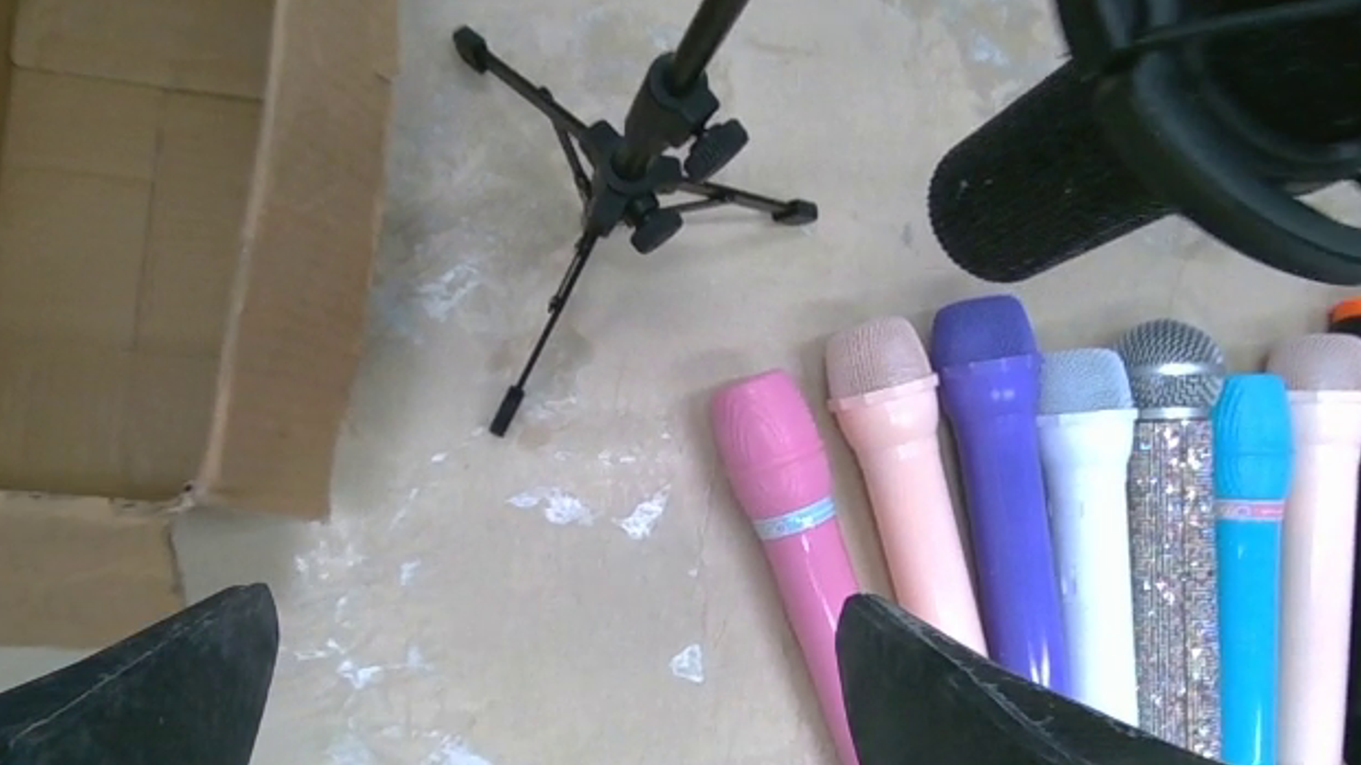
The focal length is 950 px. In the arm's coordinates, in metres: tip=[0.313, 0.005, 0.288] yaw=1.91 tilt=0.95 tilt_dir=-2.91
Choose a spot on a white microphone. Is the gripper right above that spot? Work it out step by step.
White microphone: at (1090, 413)
Going straight down, the gripper lands at: (487, 567)
Error right in the image ≈ 0.268 m
Error up in the image ≈ 0.071 m
Image right, in the arm's axes = (cos(yaw), sin(yaw)) = (cos(1.91), sin(1.91)) = (-0.333, 0.943)
Image up, in the arm's axes = (-sin(yaw), cos(yaw)) = (-0.943, -0.333)
Move = error right * image right + error up * image up = 0.268 * (-0.333, 0.943) + 0.071 * (-0.943, -0.333) = (-0.156, 0.229) m
Target = tip + move = (0.313, 0.005) + (-0.156, 0.229) = (0.157, 0.234) m
Length of the move = sqrt((-0.156)^2 + 0.229^2) = 0.277 m
Lined up (within 0.02 m)? 0.277 >= 0.02, so no
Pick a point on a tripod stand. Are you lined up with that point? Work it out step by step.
Tripod stand: at (625, 172)
Going straight down, the gripper lands at: (487, 567)
Error right in the image ≈ 0.043 m
Error up in the image ≈ 0.147 m
Image right, in the arm's axes = (cos(yaw), sin(yaw)) = (cos(1.91), sin(1.91)) = (-0.333, 0.943)
Image up, in the arm's axes = (-sin(yaw), cos(yaw)) = (-0.943, -0.333)
Move = error right * image right + error up * image up = 0.043 * (-0.333, 0.943) + 0.147 * (-0.943, -0.333) = (-0.153, -0.008) m
Target = tip + move = (0.313, 0.005) + (-0.153, -0.008) = (0.160, -0.003) m
Length of the move = sqrt((-0.153)^2 + (-0.008)^2) = 0.153 m
Lined up (within 0.02 m)? 0.153 >= 0.02, so no
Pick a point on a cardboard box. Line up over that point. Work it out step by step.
Cardboard box: at (51, 121)
Going straight down, the gripper lands at: (487, 567)
Error right in the image ≈ -0.191 m
Error up in the image ≈ 0.188 m
Image right, in the arm's axes = (cos(yaw), sin(yaw)) = (cos(1.91), sin(1.91)) = (-0.333, 0.943)
Image up, in the arm's axes = (-sin(yaw), cos(yaw)) = (-0.943, -0.333)
Move = error right * image right + error up * image up = -0.191 * (-0.333, 0.943) + 0.188 * (-0.943, -0.333) = (-0.114, -0.243) m
Target = tip + move = (0.313, 0.005) + (-0.114, -0.243) = (0.199, -0.238) m
Length of the move = sqrt((-0.114)^2 + (-0.243)^2) = 0.268 m
Already lined up (within 0.02 m)? 0.268 >= 0.02, so no
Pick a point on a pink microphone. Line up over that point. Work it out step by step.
Pink microphone: at (772, 457)
Going straight down, the gripper lands at: (487, 567)
Error right in the image ≈ 0.118 m
Error up in the image ≈ 0.049 m
Image right, in the arm's axes = (cos(yaw), sin(yaw)) = (cos(1.91), sin(1.91)) = (-0.333, 0.943)
Image up, in the arm's axes = (-sin(yaw), cos(yaw)) = (-0.943, -0.333)
Move = error right * image right + error up * image up = 0.118 * (-0.333, 0.943) + 0.049 * (-0.943, -0.333) = (-0.086, 0.095) m
Target = tip + move = (0.313, 0.005) + (-0.086, 0.095) = (0.227, 0.100) m
Length of the move = sqrt((-0.086)^2 + 0.095^2) = 0.128 m
Already lined up (within 0.02 m)? 0.128 >= 0.02, so no
